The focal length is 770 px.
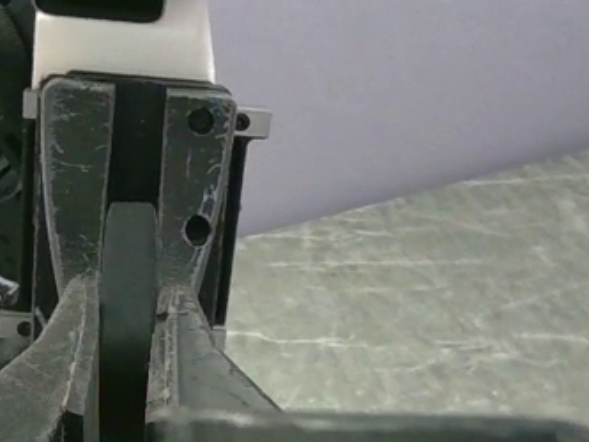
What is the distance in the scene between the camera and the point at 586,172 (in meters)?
0.746

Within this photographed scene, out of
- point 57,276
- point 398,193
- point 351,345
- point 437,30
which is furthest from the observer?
point 398,193

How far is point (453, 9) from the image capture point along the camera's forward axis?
0.714 metres

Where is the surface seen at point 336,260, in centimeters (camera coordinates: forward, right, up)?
(71.2, 3.5, -3.6)

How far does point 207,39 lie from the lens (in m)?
0.235

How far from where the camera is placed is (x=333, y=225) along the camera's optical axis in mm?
763

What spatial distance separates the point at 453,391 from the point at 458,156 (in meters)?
0.304

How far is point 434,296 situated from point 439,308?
0.018 m

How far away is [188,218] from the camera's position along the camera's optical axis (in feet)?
0.731

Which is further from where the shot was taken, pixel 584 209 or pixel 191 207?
pixel 584 209

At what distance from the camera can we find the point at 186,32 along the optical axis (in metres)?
0.233

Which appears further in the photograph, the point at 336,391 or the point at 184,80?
the point at 336,391

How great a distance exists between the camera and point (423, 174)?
0.795m

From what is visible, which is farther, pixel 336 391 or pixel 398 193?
pixel 398 193

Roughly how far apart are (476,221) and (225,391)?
64.9 centimetres

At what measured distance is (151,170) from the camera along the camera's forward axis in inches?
8.81

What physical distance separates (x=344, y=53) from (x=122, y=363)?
0.646 meters

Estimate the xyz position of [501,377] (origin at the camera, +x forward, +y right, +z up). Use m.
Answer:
(0.553, 0.138, -0.106)

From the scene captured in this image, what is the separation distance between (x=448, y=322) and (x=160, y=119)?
0.429m

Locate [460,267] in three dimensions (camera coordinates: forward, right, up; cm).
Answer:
(66.4, 13.4, -3.8)

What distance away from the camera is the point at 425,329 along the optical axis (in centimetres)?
61.1

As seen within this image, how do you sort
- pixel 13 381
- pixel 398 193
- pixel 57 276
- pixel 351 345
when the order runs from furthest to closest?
pixel 398 193, pixel 351 345, pixel 57 276, pixel 13 381

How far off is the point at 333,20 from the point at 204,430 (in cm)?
69.7
